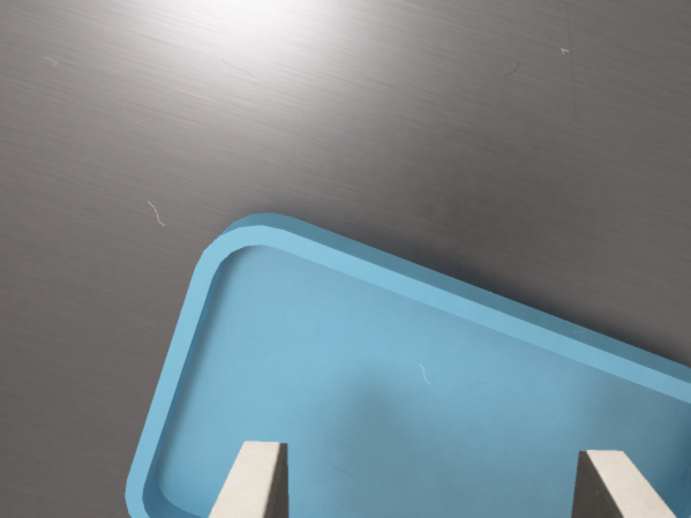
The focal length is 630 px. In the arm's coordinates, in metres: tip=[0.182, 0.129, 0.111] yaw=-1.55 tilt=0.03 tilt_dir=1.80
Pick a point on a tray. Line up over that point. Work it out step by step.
Tray: pixel (400, 390)
Going straight down, the gripper lands at: (415, 352)
Gap right in the image ≈ -0.004 m
Gap up in the image ≈ -0.011 m
Image right, in the arm's axes = (cos(yaw), sin(yaw)) = (cos(-1.55), sin(-1.55)) = (0.021, -1.000)
Image up, in the arm's axes = (-sin(yaw), cos(yaw)) = (1.000, 0.021)
Move = gap right × image right + gap up × image up = -0.004 × (0.021, -1.000) + (-0.011) × (1.000, 0.021) = (-0.011, 0.004) m
Target = tip + move = (0.182, 0.129) + (-0.011, 0.004) = (0.171, 0.133) m
Length of the move = √((-0.011)² + 0.004²) = 0.012 m
Lined up before moving (within 0.02 m)? 0.012 < 0.02, so yes
